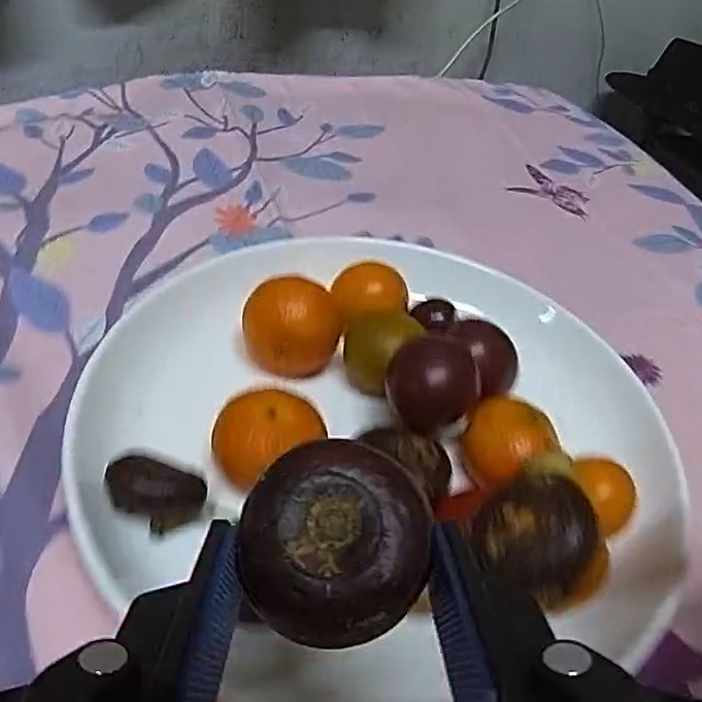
> Planning a pinch grasp on the dark purple fruit seen at (x=332, y=526): how wide is it?
[A] 3.5 cm [B] 1.7 cm [C] 7.4 cm [D] 15.7 cm
[A] 3.5 cm
> Give an estimate of the distance between the white plate seen at (x=155, y=387) and the dark purple fruit seen at (x=332, y=526).
[A] 4.8 cm [B] 2.5 cm [C] 17.5 cm [D] 9.1 cm
[C] 17.5 cm
> Is it the dark purple fruit seen at (x=332, y=526) or the white plate seen at (x=155, y=387) that's closer to the camera?
[A] the white plate [B] the dark purple fruit
[B] the dark purple fruit
